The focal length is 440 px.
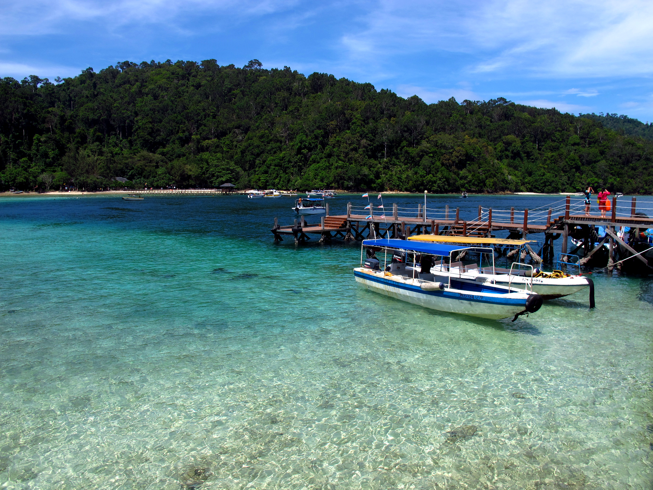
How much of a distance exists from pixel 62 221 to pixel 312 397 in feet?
200

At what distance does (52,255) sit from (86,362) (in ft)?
76.3

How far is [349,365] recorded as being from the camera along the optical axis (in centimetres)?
1320

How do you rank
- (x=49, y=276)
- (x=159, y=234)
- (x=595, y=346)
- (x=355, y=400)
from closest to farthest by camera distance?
(x=355, y=400), (x=595, y=346), (x=49, y=276), (x=159, y=234)

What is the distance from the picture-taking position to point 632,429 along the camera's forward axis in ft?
32.6

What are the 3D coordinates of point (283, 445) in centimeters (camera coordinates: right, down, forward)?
(-91, 423, 938)

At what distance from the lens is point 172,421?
1021 cm

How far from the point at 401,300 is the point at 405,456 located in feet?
36.5

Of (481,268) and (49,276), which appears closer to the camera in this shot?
(481,268)

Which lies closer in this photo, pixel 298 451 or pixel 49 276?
pixel 298 451

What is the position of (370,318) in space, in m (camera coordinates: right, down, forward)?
(1.77, 2.95, 17.78)

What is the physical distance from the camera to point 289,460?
8.92 metres

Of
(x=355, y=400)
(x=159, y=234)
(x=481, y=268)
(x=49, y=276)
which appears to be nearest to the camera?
(x=355, y=400)

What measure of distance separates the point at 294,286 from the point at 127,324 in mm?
8625

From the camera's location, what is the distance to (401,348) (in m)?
14.5

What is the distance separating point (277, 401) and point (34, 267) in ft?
78.1

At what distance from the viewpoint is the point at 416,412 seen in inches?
418

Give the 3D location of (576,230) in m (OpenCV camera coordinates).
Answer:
(17.24, -1.03, 30.58)

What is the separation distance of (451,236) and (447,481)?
14.9m

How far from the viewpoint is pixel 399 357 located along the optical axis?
544 inches

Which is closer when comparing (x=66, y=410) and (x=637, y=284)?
(x=66, y=410)

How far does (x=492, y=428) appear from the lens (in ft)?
32.7

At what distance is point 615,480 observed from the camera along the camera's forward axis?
8.32m
